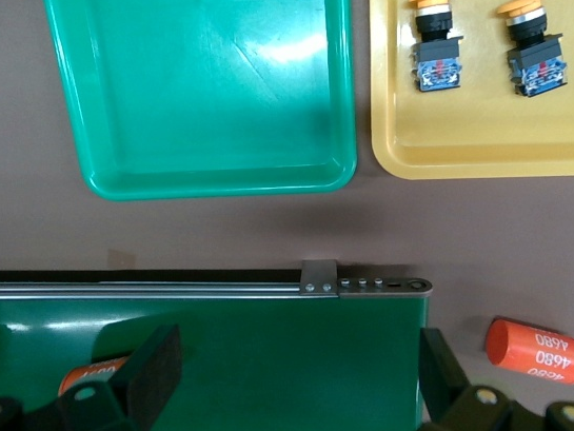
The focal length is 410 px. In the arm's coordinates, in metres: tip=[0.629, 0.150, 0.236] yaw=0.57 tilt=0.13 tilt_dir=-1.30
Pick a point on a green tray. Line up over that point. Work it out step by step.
Green tray: at (202, 44)
Where the gripper would land: (325, 193)
Gap right in the image ≈ -0.107 m
Gap up in the image ≈ 0.137 m
Image right, in the arm's axes = (cos(yaw), sin(yaw)) = (cos(0.57), sin(0.57)) = (0.842, 0.540)
Image up, in the arm's axes = (-sin(yaw), cos(yaw)) = (-0.540, 0.842)
Move = gap right × image right + gap up × image up = -0.107 × (0.842, 0.540) + 0.137 × (-0.540, 0.842) = (-0.164, 0.058) m
New position = tip + move = (0.629, 0.150) + (-0.164, 0.058) = (0.465, 0.208) m
Distance to move = √((-0.164)² + 0.058²) = 0.174 m
Lined up before moving (within 0.02 m)? 0.174 ≥ 0.02, so no
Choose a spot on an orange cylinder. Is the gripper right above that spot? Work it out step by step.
Orange cylinder: at (520, 348)
Where the gripper would land: (325, 193)
Gap right in the image ≈ 0.190 m
Gap up in the image ≈ -0.150 m
Image right, in the arm's axes = (cos(yaw), sin(yaw)) = (cos(0.57), sin(0.57)) = (0.842, 0.540)
Image up, in the arm's axes = (-sin(yaw), cos(yaw)) = (-0.540, 0.842)
Move = gap right × image right + gap up × image up = 0.190 × (0.842, 0.540) + (-0.150) × (-0.540, 0.842) = (0.241, -0.024) m
New position = tip + move = (0.629, 0.150) + (0.241, -0.024) = (0.870, 0.126) m
Distance to move = √(0.241² + (-0.024)²) = 0.242 m
Lined up (within 0.02 m)? 0.242 ≥ 0.02, so no
